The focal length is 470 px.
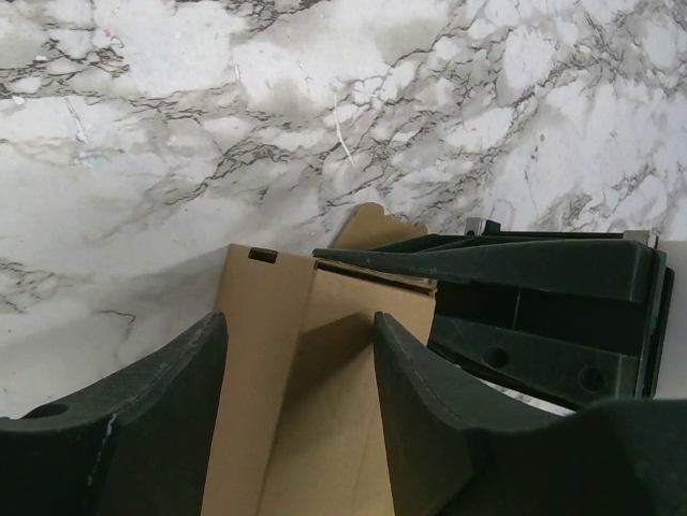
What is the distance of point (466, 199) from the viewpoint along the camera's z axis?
325 mm

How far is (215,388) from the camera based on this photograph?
0.128 metres

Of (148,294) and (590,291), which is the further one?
(148,294)

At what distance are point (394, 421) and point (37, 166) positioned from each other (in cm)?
15.8

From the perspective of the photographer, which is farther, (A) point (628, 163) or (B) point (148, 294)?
(A) point (628, 163)

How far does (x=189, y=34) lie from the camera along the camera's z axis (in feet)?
0.649

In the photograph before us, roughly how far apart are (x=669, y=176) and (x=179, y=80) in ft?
1.833

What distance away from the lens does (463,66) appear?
307mm

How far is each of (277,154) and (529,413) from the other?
186 mm

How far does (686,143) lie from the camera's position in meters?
0.563

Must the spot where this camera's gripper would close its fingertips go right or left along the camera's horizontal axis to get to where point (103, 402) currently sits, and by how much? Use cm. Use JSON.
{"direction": "left", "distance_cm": 2.6}

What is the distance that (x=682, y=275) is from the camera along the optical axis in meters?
0.172

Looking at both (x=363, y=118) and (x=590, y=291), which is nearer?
(x=590, y=291)

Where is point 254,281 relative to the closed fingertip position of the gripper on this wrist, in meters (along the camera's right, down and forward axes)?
(-0.019, -0.012, 0.026)

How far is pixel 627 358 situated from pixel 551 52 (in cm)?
29.0

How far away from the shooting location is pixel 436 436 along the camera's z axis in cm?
7.2

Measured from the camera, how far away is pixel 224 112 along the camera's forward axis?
0.211m

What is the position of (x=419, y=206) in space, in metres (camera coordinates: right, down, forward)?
(0.047, -0.032, 0.297)

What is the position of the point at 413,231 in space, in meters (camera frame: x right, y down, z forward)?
(0.043, -0.016, 0.294)

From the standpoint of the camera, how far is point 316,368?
0.141 m

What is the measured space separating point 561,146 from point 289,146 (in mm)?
264

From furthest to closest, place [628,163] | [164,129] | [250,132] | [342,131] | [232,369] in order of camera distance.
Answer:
[628,163], [342,131], [250,132], [164,129], [232,369]

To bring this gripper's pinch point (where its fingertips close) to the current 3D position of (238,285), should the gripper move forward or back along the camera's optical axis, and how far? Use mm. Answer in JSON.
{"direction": "forward", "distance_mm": 41}

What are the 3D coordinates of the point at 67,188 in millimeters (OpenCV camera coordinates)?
(-108, -27, 175)

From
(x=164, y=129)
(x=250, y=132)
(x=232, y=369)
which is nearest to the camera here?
(x=232, y=369)

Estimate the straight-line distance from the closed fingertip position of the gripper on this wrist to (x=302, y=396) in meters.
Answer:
0.023

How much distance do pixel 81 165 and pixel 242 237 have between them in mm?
76
